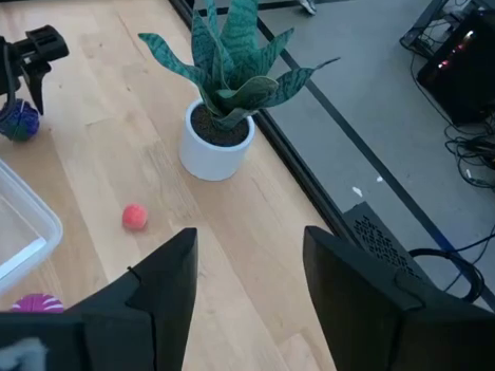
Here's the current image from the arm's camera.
Question: L/R offset to the berry at pixel <19, 119> from the tips?
Answer: Left by 25.7cm.

Question: Given the gripper's current pointing direction, how far ahead of the fingertips is the berry at pixel <19, 119>?
Answer: 32.5cm.

